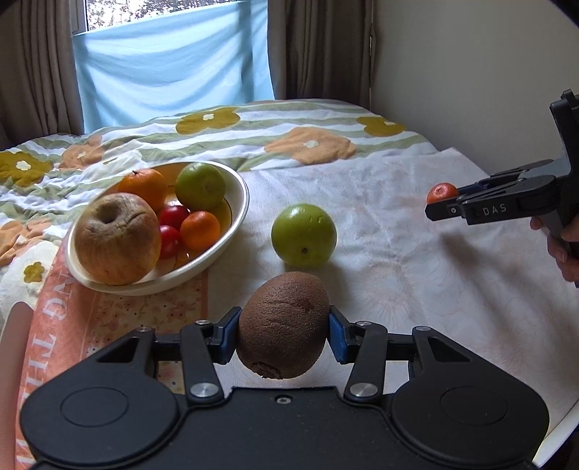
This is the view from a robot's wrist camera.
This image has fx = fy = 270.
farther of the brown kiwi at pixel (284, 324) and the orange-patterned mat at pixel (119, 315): the orange-patterned mat
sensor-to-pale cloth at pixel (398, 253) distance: 24.4 cm
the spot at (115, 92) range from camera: 110.0 cm
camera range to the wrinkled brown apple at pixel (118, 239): 15.5 cm
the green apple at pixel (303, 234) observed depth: 20.6 cm
